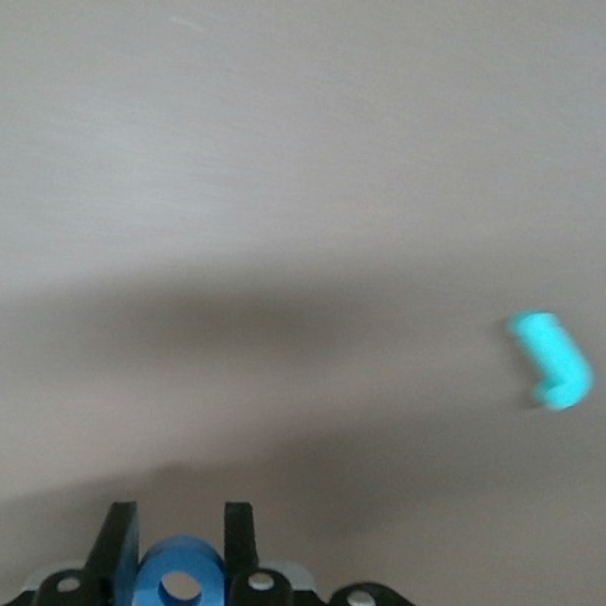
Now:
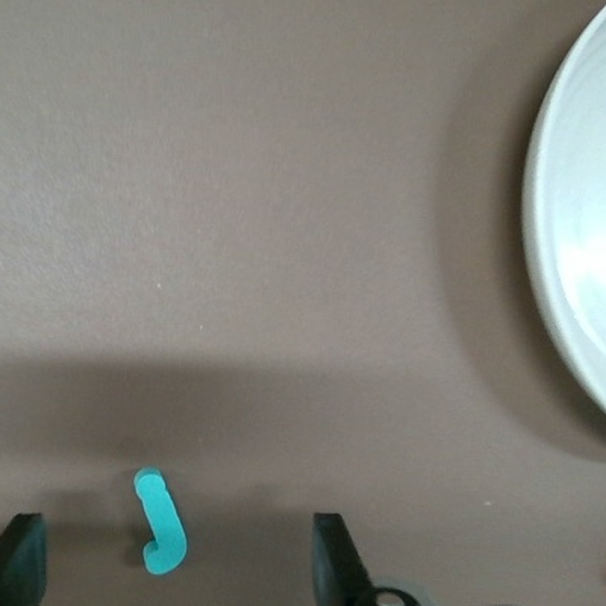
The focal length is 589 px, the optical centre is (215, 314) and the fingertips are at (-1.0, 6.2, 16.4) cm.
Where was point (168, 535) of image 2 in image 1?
[568, 370]
